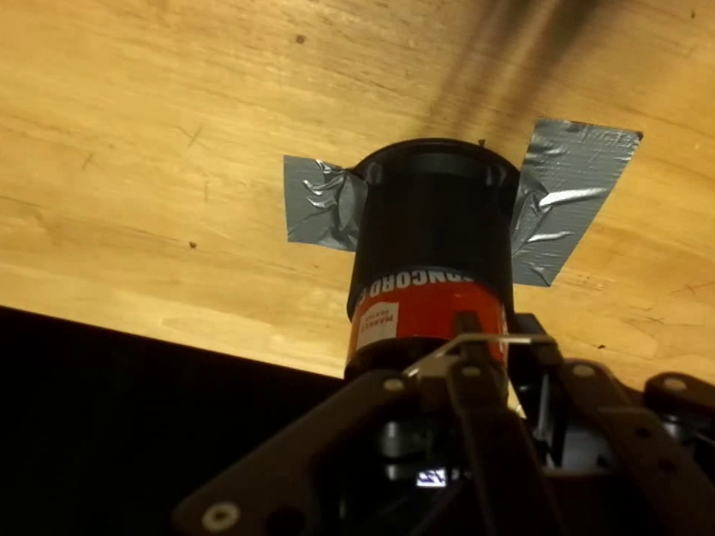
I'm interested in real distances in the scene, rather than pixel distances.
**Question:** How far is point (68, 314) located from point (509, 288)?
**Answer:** 37.4 centimetres

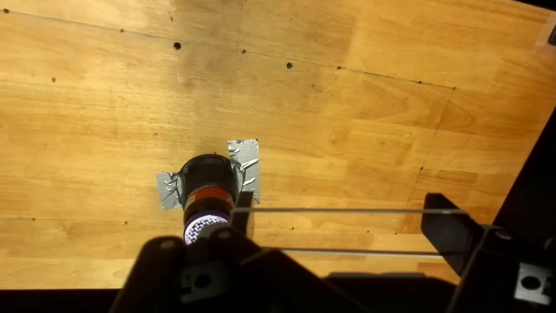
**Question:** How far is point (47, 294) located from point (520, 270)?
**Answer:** 73.4 centimetres

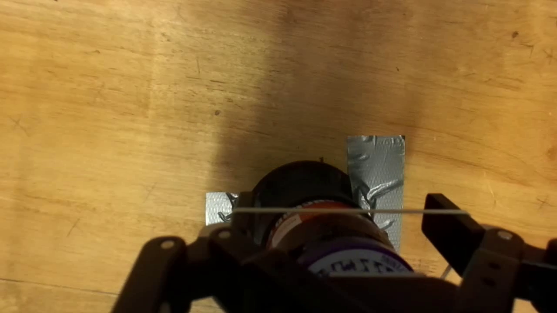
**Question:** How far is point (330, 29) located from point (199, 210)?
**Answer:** 17.6 centimetres

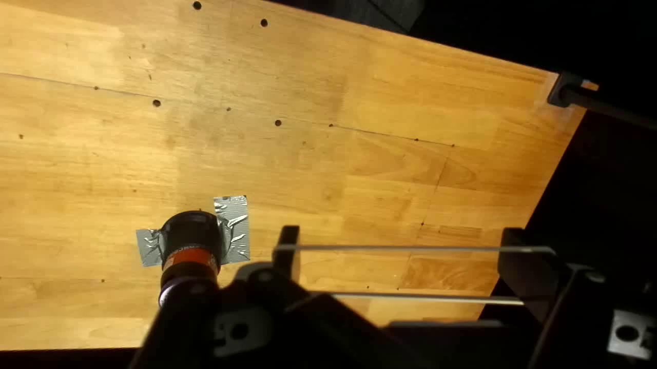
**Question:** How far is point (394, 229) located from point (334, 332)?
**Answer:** 59.9 centimetres

